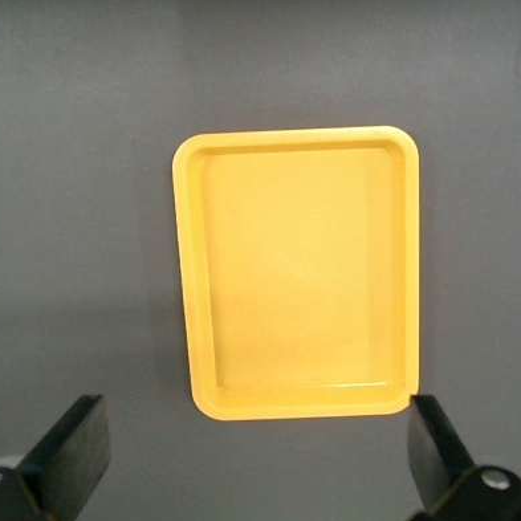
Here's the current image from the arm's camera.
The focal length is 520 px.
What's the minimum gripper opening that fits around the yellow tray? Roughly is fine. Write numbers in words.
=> Twenty-six centimetres.
